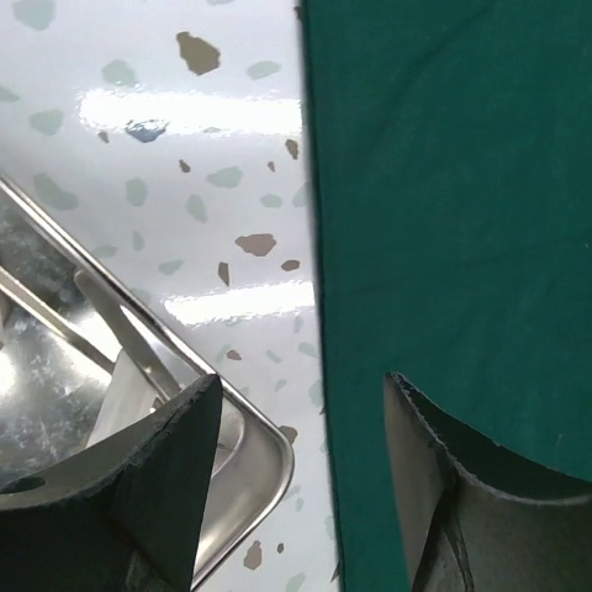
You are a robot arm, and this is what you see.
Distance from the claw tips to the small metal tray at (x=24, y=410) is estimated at 139 millimetres.
